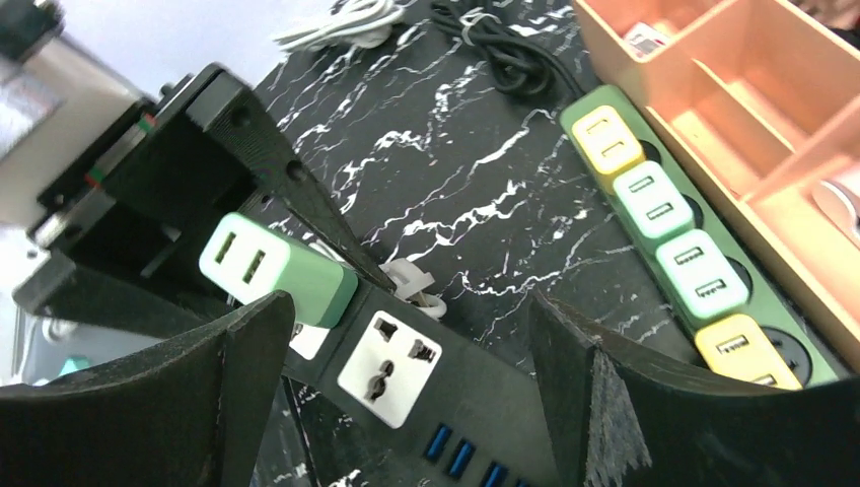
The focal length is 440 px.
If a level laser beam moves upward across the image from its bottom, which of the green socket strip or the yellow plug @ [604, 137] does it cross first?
The green socket strip.
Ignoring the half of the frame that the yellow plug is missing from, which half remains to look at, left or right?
Right.
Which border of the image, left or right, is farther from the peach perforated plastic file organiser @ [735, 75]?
Left.
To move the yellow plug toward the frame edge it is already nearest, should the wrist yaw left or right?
Left.
